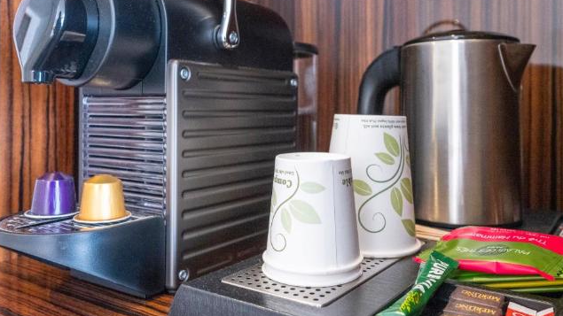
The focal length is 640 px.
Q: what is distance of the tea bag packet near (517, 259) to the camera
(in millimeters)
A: 411 millimeters from the camera.
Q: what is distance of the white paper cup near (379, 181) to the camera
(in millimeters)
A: 477 millimeters from the camera.
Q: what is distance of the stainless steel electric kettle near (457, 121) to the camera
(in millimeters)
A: 573 millimeters from the camera.
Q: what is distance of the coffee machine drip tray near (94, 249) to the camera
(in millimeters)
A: 453 millimeters from the camera.
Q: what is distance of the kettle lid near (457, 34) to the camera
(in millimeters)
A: 570 millimeters from the camera.
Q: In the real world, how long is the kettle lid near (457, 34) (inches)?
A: Around 4 inches long.
